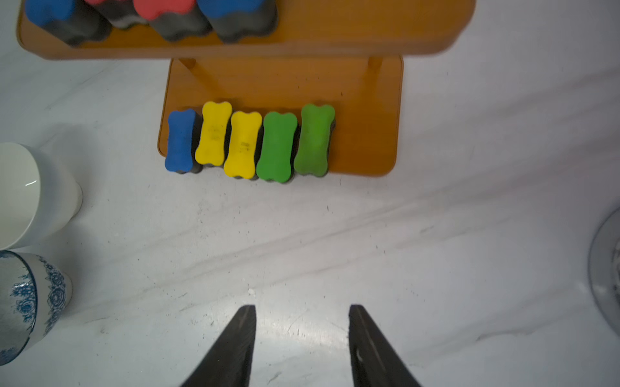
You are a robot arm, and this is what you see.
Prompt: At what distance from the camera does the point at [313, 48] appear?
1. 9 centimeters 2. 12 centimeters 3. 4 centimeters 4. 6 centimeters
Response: 2

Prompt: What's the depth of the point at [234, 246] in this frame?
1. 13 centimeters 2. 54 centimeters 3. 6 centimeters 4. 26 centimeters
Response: 4

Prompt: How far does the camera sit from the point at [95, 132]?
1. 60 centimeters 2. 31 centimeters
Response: 2

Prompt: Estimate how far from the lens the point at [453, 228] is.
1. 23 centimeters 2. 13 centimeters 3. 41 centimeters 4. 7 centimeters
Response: 1

